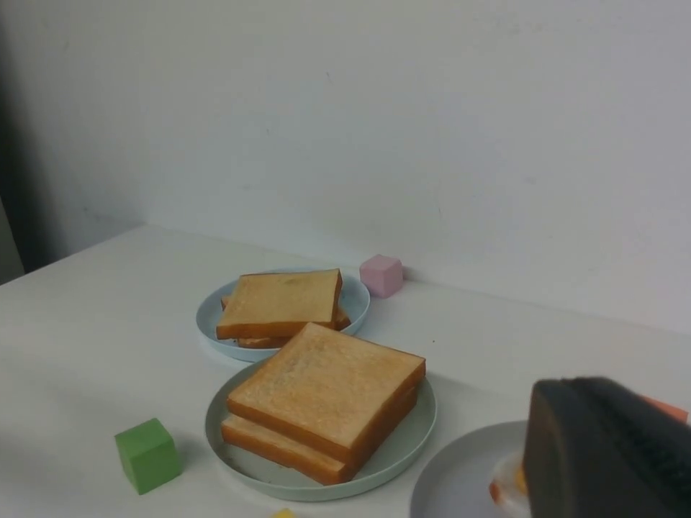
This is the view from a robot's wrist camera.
Q1. Depth to the spot at <323, 180>, please. (Unit: meters) No need to be exact. Leave out the unit.
A1. 0.78

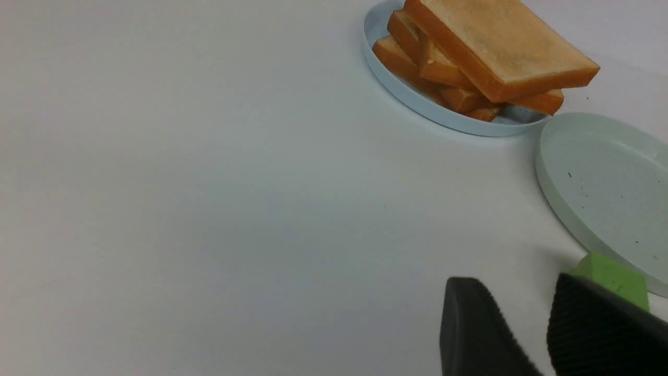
Q2. Depth to the spot at <323, 115>, please. (Unit: meters) No need to be exact. Leave out the unit.
A2. 0.34

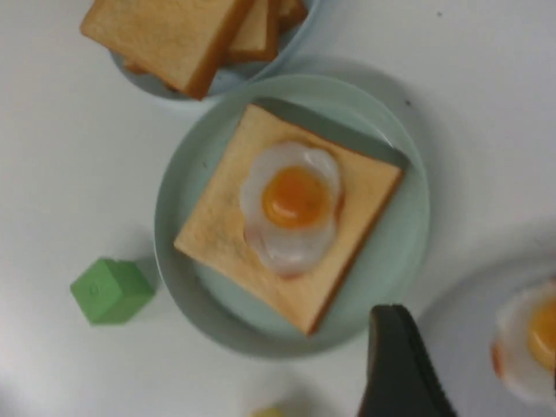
Q3. Depth to the spot at <18, 222>, please. (Unit: meters) No need to be exact. Leave out the unit.
A3. 0.45

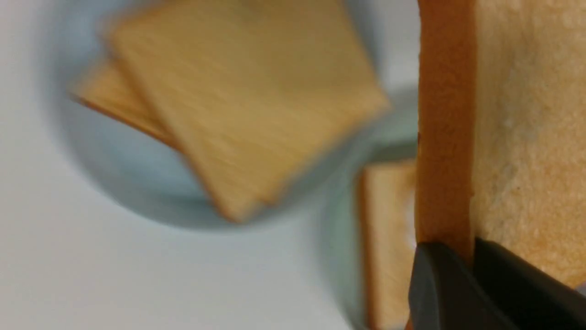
Q4. Depth to the spot at <563, 189>, please. (Unit: meters) No need to be exact. Leave out the unit.
A4. 0.15

